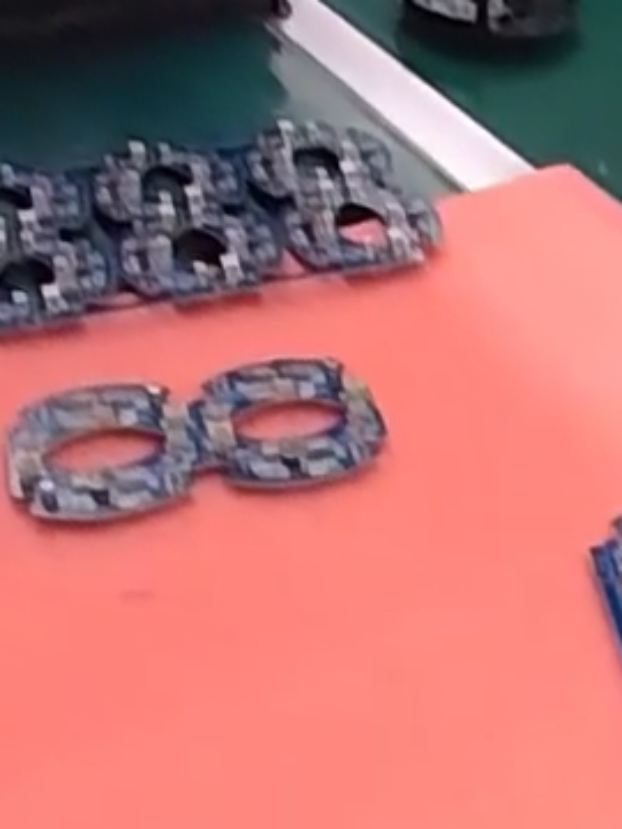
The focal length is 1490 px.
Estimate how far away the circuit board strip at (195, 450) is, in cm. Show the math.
Edges: (6, 469), (379, 407)
Physical span ≈ 13.5 cm
Span in the image = √((379 - 6)² + (469 - 407)²) = 378 px
Distance = focal length · physical span / span in the image = 1490 · 13.5 / 378 = 53.2 cm
